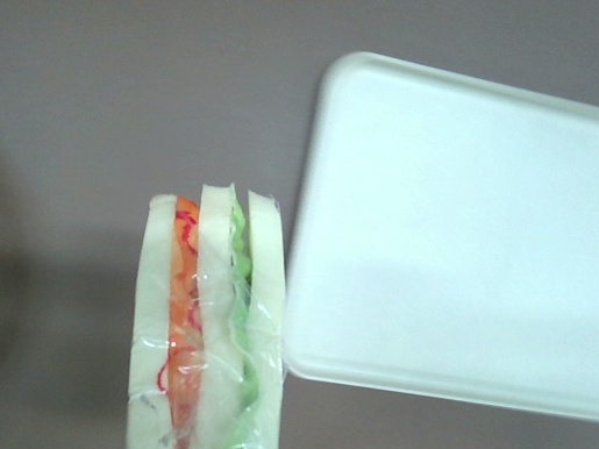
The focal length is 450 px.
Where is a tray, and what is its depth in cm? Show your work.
Pixel: (456, 233)
Endpoints: (456, 399), (503, 86)
Apparent size = sqrt((503 - 456)^2 + (399 - 86)^2) = 317 px
Real size: about 27.2 cm
Distance from the camera = focal length * real size / apparent size = 450 * 27.2 / 317 = 38.6 cm
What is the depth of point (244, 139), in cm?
35.8
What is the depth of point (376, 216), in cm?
37.6
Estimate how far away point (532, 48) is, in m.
0.367
